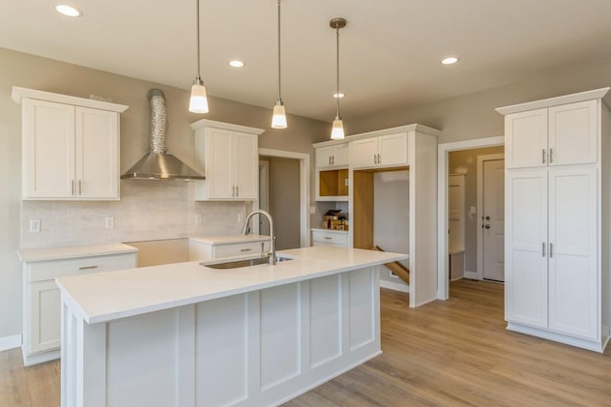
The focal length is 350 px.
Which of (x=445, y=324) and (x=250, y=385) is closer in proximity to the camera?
(x=250, y=385)

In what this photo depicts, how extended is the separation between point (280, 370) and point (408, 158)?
3.08m

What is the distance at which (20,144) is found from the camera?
322 cm

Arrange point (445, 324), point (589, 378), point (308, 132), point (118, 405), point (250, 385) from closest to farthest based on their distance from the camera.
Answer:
point (118, 405), point (250, 385), point (589, 378), point (445, 324), point (308, 132)

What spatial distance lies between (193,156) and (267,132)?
121 cm

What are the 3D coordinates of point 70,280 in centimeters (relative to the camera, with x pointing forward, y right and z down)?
(197, -131, 43)

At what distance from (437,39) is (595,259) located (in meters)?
2.34

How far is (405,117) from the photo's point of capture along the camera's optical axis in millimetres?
5194

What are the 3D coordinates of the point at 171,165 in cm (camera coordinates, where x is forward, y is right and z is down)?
(377, -143, -40)

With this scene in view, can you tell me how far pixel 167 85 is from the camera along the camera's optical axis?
410cm

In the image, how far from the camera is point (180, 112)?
166 inches

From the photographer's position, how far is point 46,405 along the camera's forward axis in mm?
2324

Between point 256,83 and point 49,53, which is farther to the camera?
point 256,83

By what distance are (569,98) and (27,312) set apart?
4938mm

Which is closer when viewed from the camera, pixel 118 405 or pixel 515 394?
pixel 118 405

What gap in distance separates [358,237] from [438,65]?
261 centimetres

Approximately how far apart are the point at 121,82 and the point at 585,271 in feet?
16.0

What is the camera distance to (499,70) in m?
3.68

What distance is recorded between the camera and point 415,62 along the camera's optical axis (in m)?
3.48

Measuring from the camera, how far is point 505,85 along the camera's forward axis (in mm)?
4147

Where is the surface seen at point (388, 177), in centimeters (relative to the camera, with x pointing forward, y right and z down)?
(539, 126, -40)

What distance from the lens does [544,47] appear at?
10.4ft

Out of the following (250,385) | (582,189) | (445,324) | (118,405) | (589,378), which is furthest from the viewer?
(445,324)
